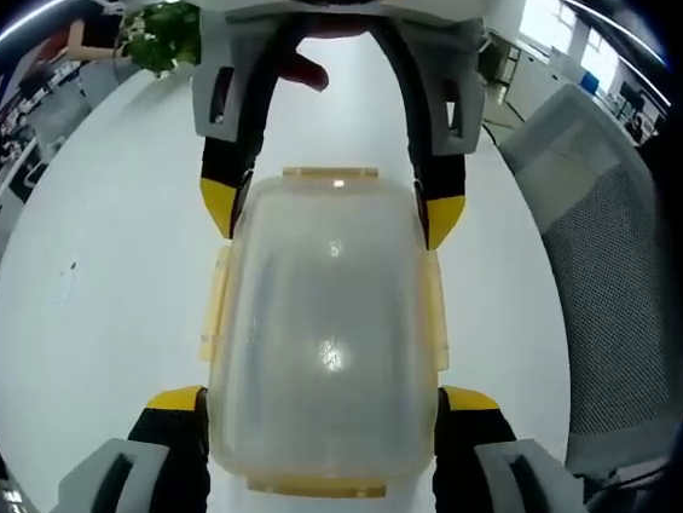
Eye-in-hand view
> Estimate the camera's range to the spot at (261, 373). Measure in cm.
12.5 centimetres
> Need the closer of the spot at (421, 173) and the spot at (197, 183) to the camera.
the spot at (421, 173)
> Could you check which is nearer to the camera, the spot at (476, 298) or the spot at (341, 99)?
the spot at (476, 298)
> Would you say the spot at (508, 289) is behind the spot at (254, 99), depth-wise, from the camera's view?
yes
> What is the distance between the spot at (254, 99) and the spot at (261, 373), measured point to point, in cm?
13.5 centimetres
> What is the Euclidean distance between the spot at (508, 289) and the spot at (421, 173), in cm?
16.2 centimetres
